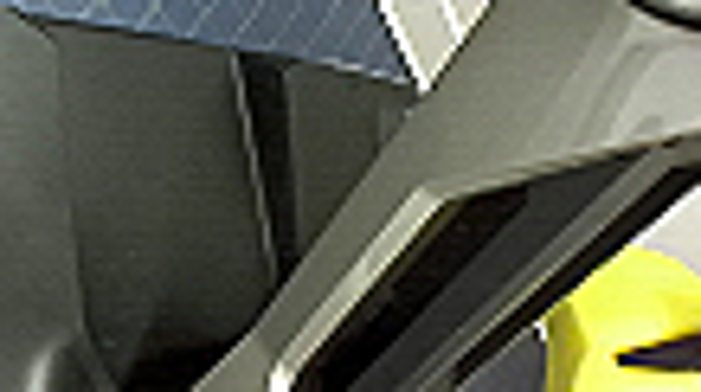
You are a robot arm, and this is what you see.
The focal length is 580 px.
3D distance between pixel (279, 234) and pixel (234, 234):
40 mm
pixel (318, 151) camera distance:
499 mm
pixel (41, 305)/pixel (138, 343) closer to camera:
pixel (41, 305)
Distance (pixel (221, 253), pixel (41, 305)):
164 mm
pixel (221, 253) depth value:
450 mm
